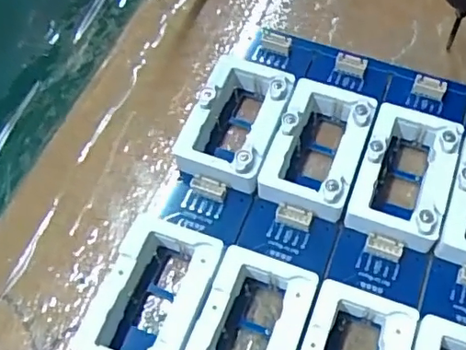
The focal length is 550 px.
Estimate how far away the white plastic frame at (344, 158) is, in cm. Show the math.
Endpoints: (334, 86), (293, 207)
Real size ≈ 5.9 cm
Size in pixels = √((334 − 293)² + (207 − 86)²) = 128 px
Depth = focal length × real size / size in pixels = 550 × 5.9 / 128 = 25.4 cm
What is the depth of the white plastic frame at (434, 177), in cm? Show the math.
Endpoints: (428, 114), (388, 237)
Real size ≈ 5.9 cm
Size in pixels = √((428 − 388)² + (237 − 114)²) = 129 px
Depth = focal length × real size / size in pixels = 550 × 5.9 / 129 = 25.2 cm
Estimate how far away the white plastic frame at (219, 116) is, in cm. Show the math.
Endpoints: (253, 62), (209, 178)
Real size ≈ 5.9 cm
Size in pixels = √((253 − 209)² + (178 − 62)²) = 124 px
Depth = focal length × real size / size in pixels = 550 × 5.9 / 124 = 26.2 cm
